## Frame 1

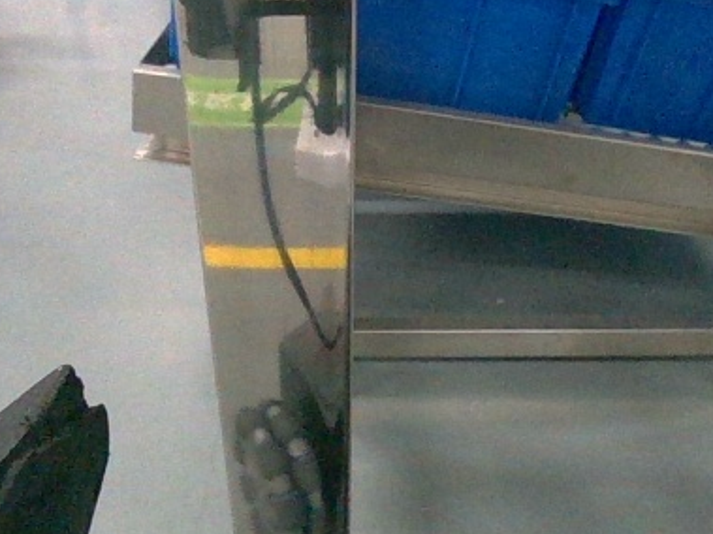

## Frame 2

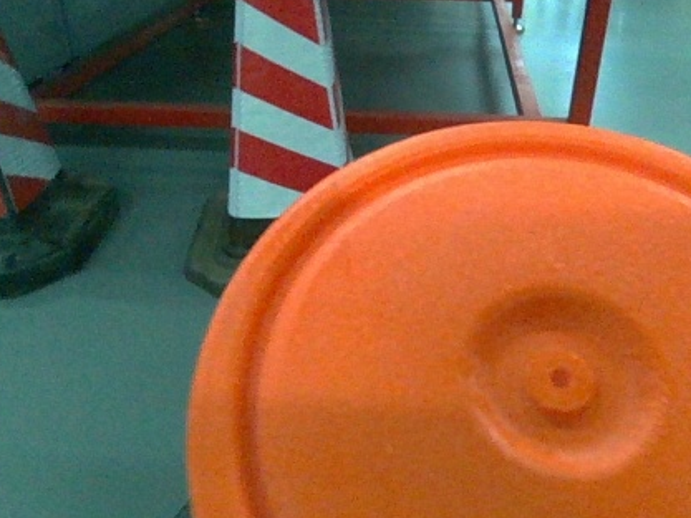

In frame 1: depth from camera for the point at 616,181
~87 centimetres
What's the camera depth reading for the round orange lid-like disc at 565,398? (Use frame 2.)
~8 centimetres
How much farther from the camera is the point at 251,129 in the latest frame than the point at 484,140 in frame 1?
22 centimetres
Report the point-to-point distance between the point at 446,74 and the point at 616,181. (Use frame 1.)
~23 centimetres
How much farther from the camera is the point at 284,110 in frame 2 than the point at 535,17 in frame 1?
25 centimetres
